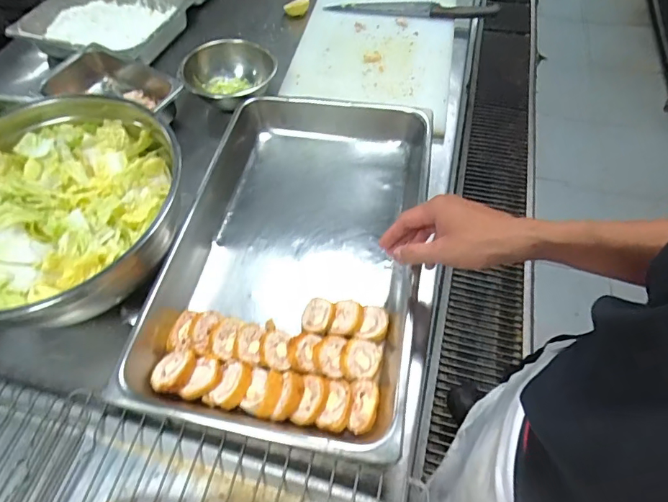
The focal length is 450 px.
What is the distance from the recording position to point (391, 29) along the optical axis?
3.170ft

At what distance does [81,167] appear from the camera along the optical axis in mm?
608

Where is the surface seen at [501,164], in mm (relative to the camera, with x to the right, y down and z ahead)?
(757, -393, 2071)

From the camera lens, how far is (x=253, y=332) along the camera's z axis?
56.3 centimetres

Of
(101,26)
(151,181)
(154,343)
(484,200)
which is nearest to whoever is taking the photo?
(154,343)

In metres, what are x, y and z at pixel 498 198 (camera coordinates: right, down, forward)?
(0.707, -0.229, 1.976)

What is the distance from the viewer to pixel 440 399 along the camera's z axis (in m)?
1.421

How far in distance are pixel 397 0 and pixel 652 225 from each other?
83.6 centimetres

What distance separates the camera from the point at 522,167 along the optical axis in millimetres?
2059

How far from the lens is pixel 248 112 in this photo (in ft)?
2.462

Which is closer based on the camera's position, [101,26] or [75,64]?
[75,64]

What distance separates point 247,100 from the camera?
2.461 feet

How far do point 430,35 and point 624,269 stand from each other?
696 mm

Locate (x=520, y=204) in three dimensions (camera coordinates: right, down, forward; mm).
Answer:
(788, -198, 1950)

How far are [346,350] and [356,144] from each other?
36.8 cm

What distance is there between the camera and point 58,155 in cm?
62.3

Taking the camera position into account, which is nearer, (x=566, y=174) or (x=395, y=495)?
(x=395, y=495)

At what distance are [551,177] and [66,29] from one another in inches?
73.44

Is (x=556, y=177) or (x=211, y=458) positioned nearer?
(x=211, y=458)

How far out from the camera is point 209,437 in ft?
1.641

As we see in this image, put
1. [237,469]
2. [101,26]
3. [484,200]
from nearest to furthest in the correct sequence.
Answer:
[237,469], [101,26], [484,200]

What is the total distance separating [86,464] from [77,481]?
0.017 meters

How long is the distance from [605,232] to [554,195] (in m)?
1.701
